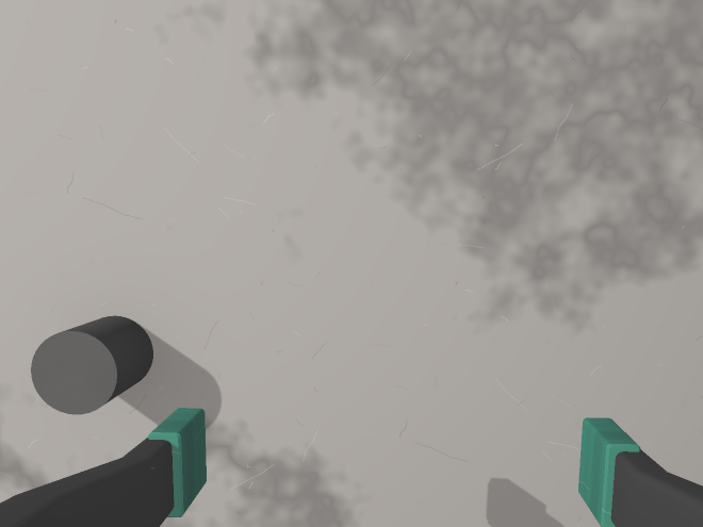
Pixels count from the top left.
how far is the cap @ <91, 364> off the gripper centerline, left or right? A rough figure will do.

Left by 11 centimeters

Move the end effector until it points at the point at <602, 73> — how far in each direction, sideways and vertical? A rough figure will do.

Right by 9 centimeters; up by 12 centimeters

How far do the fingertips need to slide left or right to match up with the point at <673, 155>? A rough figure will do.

Right by 12 centimeters

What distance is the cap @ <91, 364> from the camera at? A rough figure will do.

20 centimeters

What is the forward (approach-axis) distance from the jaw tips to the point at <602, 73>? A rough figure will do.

10 centimeters

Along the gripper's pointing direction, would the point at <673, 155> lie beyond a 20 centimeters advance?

No

